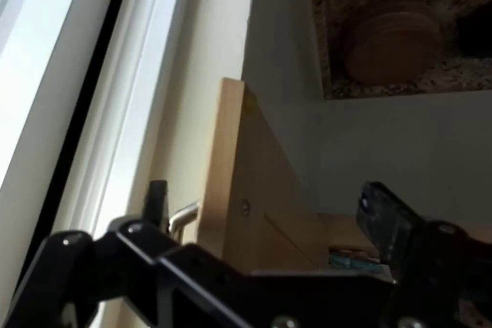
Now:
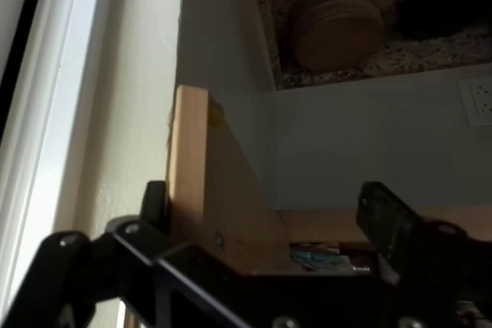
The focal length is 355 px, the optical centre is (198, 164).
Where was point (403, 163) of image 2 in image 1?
[453, 182]
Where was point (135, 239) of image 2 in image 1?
on the gripper
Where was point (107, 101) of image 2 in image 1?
[178, 96]
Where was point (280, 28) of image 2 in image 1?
[333, 39]
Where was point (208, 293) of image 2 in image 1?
on the gripper
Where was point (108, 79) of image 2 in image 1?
[180, 76]
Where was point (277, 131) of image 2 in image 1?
[321, 140]
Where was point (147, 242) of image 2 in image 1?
on the gripper
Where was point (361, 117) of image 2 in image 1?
[410, 133]
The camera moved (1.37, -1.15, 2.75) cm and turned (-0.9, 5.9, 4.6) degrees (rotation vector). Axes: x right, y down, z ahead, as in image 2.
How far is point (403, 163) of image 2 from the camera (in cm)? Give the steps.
In image 1: (453, 182)
Lens distortion: small
Corrected for the turn = (453, 182) rotated by (0.9, -5.9, -4.6) degrees = (402, 158)
Disparity in y = 158 - 163 = -5 px, too small to triangulate
Estimated depth ≈ 76.5 cm
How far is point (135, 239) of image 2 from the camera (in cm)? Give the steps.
In image 1: it moves with the camera, so can't triangulate
Estimated depth ≈ 10.9 cm
